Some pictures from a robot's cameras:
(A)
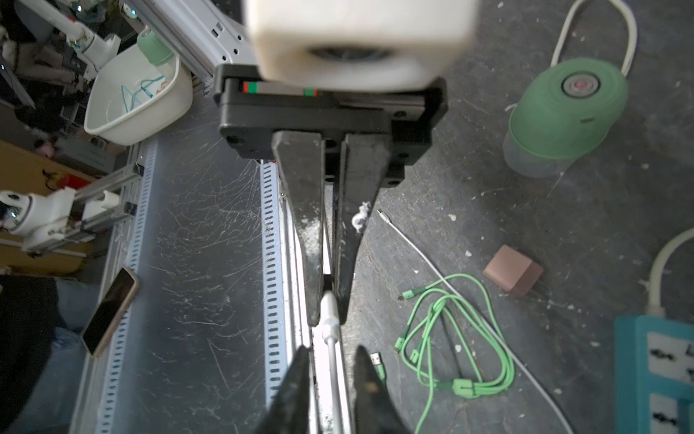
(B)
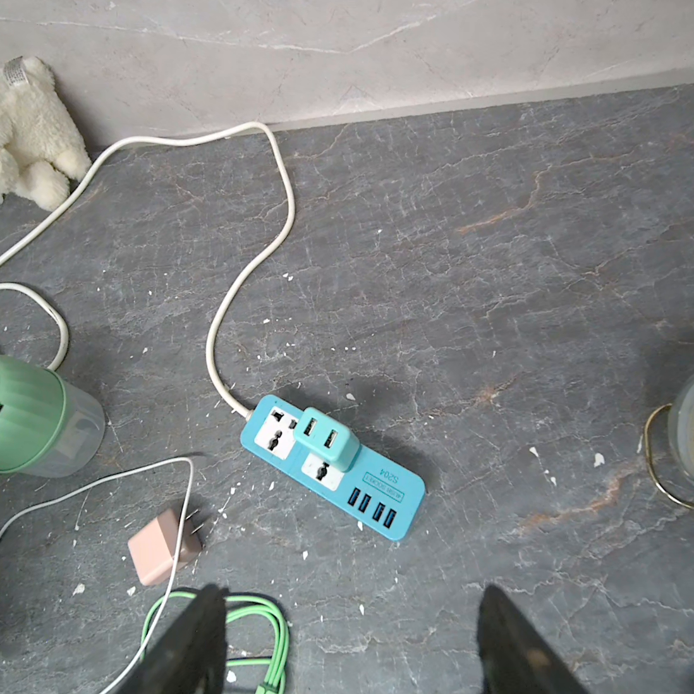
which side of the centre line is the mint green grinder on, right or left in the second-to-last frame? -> right
